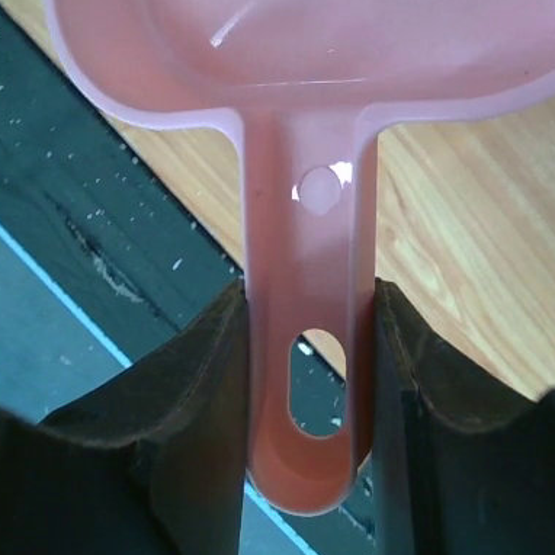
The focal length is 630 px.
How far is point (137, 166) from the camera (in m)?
0.273
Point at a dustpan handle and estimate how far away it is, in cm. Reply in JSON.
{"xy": [308, 159], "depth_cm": 12.4}
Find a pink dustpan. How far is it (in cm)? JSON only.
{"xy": [300, 10], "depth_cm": 14.4}
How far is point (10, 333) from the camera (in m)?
0.409
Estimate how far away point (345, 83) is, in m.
0.137
